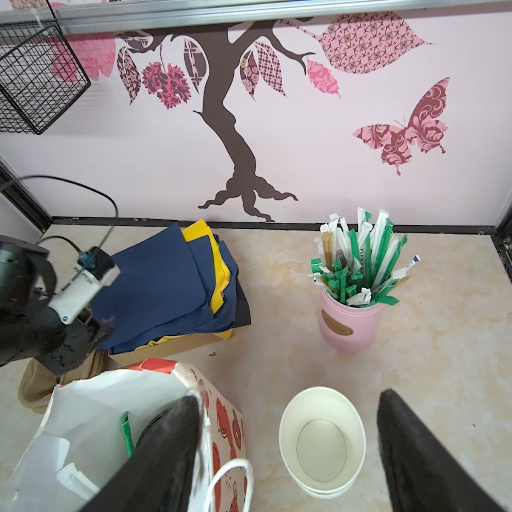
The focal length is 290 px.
If a hook dragged the bag at (75, 454) horizontally until it lined up with the picture's centre, would it move left or right?
Right
Suppose the image is mirrored so that its top and bottom trade places. Is the cup then on the left or right side?
Right
As a diptych made by cutting this image in two, which panel omits the cup, left or right?
Left
